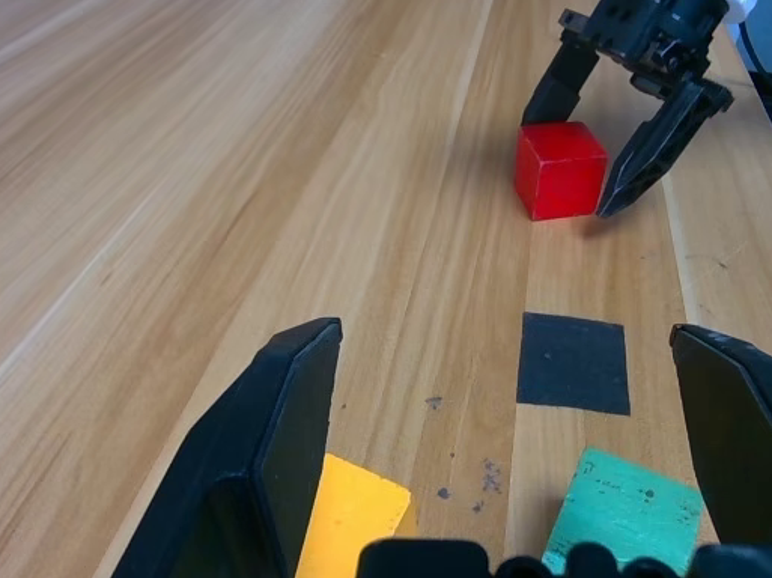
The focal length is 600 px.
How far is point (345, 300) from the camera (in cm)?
30.9
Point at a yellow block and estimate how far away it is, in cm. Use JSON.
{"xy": [363, 508], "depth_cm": 18.7}
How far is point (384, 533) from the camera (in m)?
0.18
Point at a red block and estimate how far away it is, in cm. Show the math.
Position in the image: (560, 161)
Edges: (560, 124), (560, 217)
Size in the image = 217 - 124 = 93 px
Real size ≈ 5.6 cm
Distance from the camera = focal length * real size / size in the image = 600 * 5.6 / 93 = 36.1 cm
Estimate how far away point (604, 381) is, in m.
0.28
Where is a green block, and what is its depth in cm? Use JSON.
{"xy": [623, 508], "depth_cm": 19.0}
